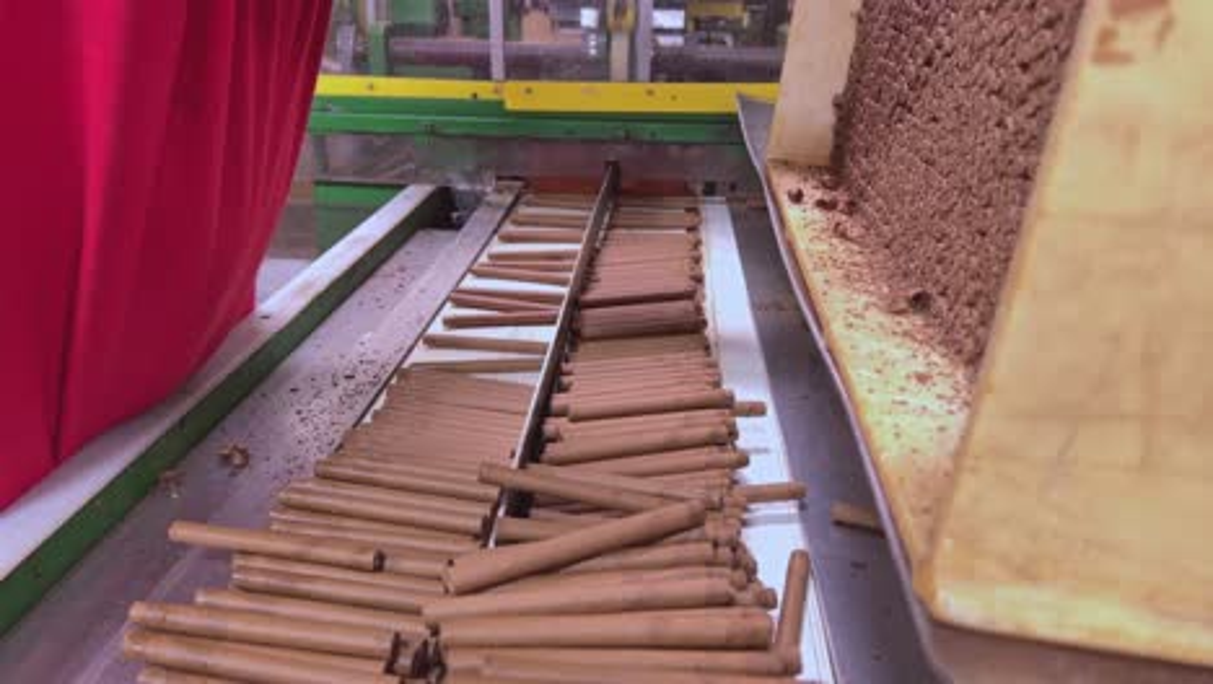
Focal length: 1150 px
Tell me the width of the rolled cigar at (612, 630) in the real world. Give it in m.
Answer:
0.012 m
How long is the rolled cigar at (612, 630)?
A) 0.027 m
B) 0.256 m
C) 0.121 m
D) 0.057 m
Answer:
C
